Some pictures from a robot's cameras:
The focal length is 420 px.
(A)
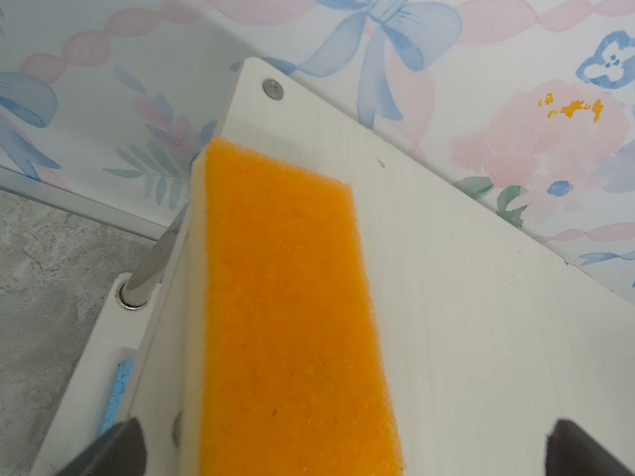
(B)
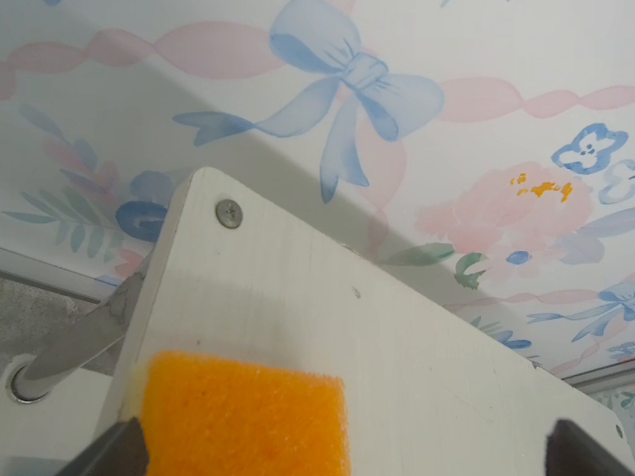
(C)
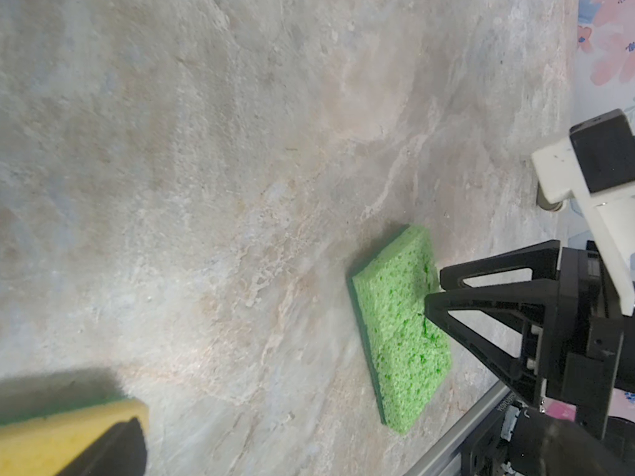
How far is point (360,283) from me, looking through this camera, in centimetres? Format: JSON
{"result_cm": 25.4}
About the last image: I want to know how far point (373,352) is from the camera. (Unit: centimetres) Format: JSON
{"result_cm": 27.3}
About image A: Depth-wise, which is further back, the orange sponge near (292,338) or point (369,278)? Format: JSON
{"result": "point (369,278)"}
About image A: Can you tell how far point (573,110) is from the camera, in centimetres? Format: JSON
{"result_cm": 41.0}
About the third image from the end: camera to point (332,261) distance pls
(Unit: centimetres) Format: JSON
{"result_cm": 16.9}
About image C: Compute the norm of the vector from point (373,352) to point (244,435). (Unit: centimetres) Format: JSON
{"result_cm": 9.3}
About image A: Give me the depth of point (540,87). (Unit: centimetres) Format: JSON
{"result_cm": 39.1}
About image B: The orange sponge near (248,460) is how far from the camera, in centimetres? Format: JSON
{"result_cm": 12.6}
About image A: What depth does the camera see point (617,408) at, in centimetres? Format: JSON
{"result_cm": 29.3}
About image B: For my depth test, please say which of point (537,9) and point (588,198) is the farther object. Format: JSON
{"result": "point (588,198)"}
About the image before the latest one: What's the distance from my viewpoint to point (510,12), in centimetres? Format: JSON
{"result_cm": 26.0}
